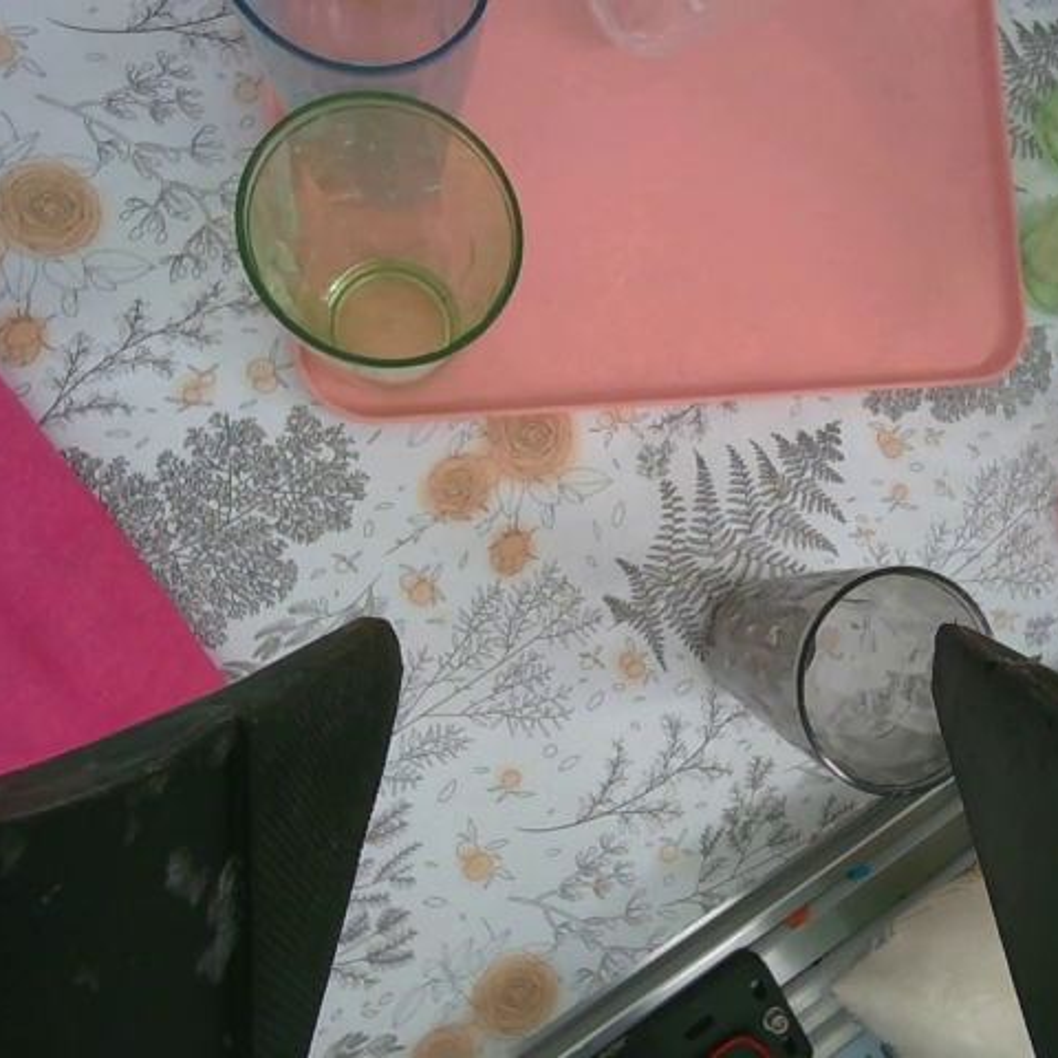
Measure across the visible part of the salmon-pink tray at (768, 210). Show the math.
Actual span ~ 17.3 cm
Edge pixels: (642, 57), (665, 403)
Apparent span = sqrt((665 - 642)**2 + (403 - 57)**2) = 347 px
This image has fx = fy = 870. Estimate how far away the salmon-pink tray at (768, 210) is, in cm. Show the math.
Distance = focal length * actual span / apparent span = 870 * 17.3 / 347 = 43.4 cm
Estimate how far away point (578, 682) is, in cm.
41.9
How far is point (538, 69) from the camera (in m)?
0.412
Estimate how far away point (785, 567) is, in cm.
45.0
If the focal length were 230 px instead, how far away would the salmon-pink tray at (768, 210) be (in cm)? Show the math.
Distance = focal length * actual span / apparent span = 230 * 17.3 / 347 = 11.5 cm
